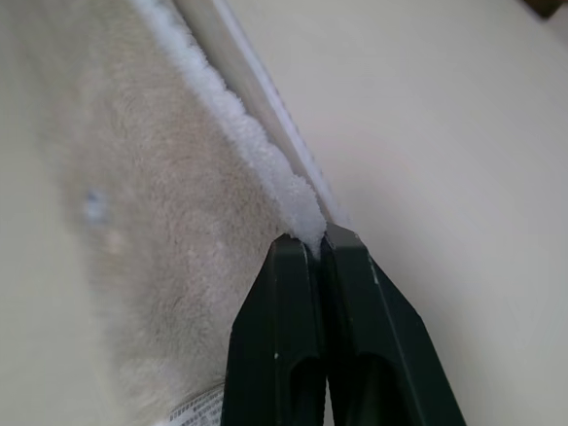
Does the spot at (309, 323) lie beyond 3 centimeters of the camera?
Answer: Yes.
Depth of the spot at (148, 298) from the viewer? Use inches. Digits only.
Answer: 5.0
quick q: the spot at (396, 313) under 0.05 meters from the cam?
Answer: No.
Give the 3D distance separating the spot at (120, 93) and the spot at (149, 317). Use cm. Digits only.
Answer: 7.6
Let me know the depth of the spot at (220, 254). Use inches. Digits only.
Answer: 4.7
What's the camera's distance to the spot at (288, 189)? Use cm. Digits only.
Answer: 9.0
